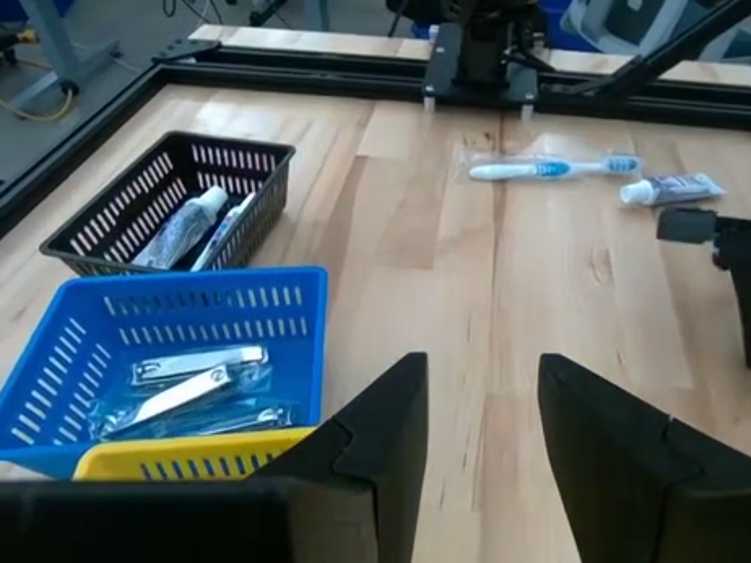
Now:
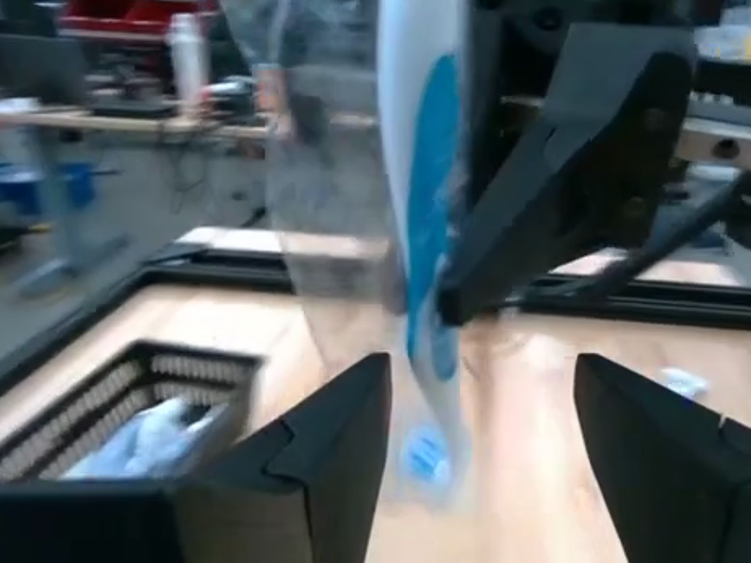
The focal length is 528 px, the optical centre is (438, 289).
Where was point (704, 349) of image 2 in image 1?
[719, 150]
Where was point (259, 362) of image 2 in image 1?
[288, 152]
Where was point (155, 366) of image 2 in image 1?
[192, 156]
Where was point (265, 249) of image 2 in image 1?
[277, 47]
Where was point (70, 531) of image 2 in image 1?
on the gripper
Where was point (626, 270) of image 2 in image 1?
[649, 70]
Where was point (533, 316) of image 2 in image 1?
[550, 116]
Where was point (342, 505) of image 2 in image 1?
on the gripper
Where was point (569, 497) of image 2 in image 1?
[575, 272]
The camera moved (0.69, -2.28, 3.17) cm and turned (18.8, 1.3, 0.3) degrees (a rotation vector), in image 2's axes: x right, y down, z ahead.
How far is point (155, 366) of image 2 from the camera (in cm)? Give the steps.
In image 1: (192, 156)
Lens distortion: small
Without the rotation = (192, 156) rotated by (-18.8, -1.3, -0.3) degrees = (184, 333)
Disparity in y = 333 - 366 = -33 px
Pixels from centre = 333 - 289 = 44 px
Depth = (focal length * move down - pixels from centre * move ahead) / disparity = (528 * (-2.28) - 44 * 3.17) / (-33) = (-1203.84 - 139.48) / (-33) = -1343.32 / (-33) = 40.7 cm
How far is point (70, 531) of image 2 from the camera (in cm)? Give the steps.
In image 1: it moves with the camera, so can't triangulate
Depth by eye: about 3.5 cm
